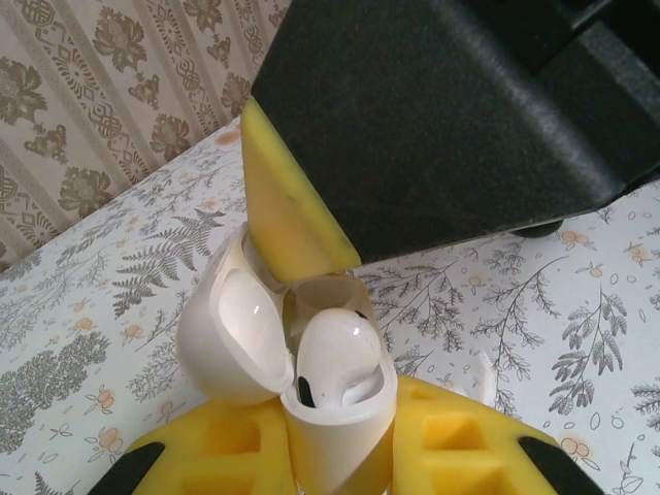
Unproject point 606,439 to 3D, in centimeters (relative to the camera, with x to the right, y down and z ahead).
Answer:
(15.4, 10.8, 22.4)

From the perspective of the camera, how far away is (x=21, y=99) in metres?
0.435

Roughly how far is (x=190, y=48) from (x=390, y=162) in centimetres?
62.4

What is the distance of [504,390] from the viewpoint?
25.5cm

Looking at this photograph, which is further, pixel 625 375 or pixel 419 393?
pixel 625 375

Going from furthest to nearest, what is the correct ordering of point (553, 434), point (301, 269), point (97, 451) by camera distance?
point (97, 451)
point (553, 434)
point (301, 269)

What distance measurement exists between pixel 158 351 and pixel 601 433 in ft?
1.038

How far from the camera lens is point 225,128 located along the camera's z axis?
2.059 ft

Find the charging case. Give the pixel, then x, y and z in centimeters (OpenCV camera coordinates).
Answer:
[340, 413], at (0.1, 2.6, 6.4)

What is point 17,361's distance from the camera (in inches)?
13.87

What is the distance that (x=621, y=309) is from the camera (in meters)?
0.279

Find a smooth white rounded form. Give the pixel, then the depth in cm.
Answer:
(335, 356), 6.8 cm

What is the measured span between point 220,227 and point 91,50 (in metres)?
0.273

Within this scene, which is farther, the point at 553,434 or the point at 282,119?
the point at 553,434

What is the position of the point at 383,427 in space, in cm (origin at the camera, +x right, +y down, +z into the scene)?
(0.8, 2.9, 6.6)

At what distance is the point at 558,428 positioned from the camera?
0.233 meters

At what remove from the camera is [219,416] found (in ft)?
0.227

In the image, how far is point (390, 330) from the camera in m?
0.304
